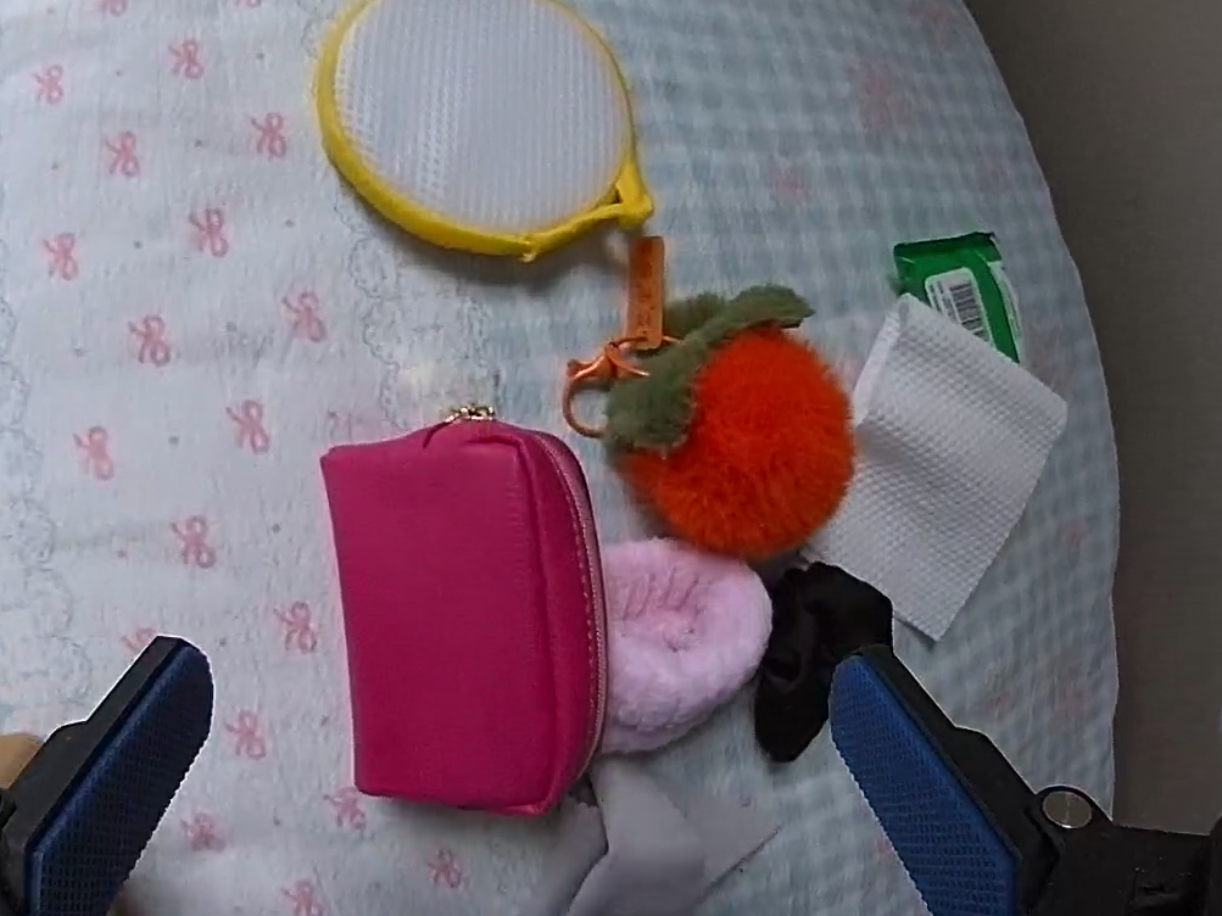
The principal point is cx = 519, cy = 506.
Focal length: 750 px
Using the camera axes x right, y up, z forward, what are the x, y, z coordinates of the orange plush pom-pom charm in cm?
5.8, -0.5, 19.9
What is the 3D position of the magenta zip pouch relative to the camera, given as x, y, z in cm with axes x right, y up, z forward?
-1.5, -4.3, 17.3
